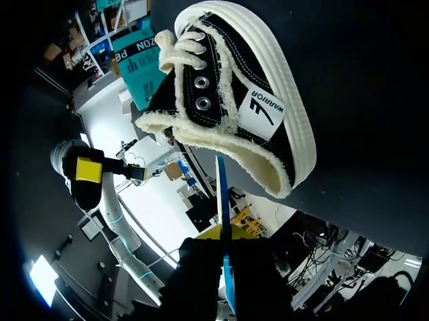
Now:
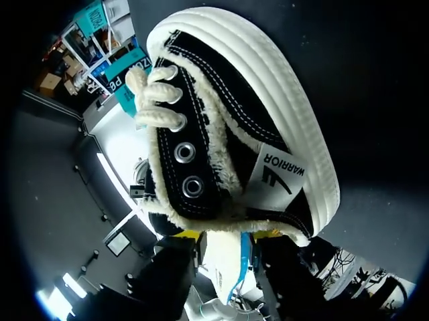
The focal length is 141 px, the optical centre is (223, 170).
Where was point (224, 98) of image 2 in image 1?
[235, 56]
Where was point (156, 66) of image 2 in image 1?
[189, 30]
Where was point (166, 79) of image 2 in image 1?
[195, 39]
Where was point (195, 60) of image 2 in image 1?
[219, 32]
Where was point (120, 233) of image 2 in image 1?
[94, 218]
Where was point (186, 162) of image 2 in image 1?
[201, 87]
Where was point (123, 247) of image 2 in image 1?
[96, 233]
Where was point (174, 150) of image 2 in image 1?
[194, 80]
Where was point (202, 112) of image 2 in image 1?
[217, 61]
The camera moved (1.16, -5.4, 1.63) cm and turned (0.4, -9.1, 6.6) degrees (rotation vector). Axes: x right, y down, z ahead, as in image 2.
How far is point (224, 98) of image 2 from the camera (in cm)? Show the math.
Same point in image 1: (235, 56)
Lens distortion: too large to triangulate
Estimated depth ≈ 6.8 cm
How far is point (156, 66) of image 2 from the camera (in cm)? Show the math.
Same point in image 1: (189, 30)
Lens distortion: too large to triangulate
Estimated depth ≈ 6.9 cm
